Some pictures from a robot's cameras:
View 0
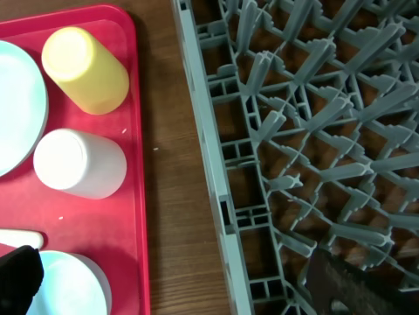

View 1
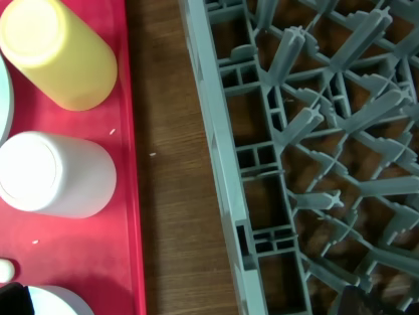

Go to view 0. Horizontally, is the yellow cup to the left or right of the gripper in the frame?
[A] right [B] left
B
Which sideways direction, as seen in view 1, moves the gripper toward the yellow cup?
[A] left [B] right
A
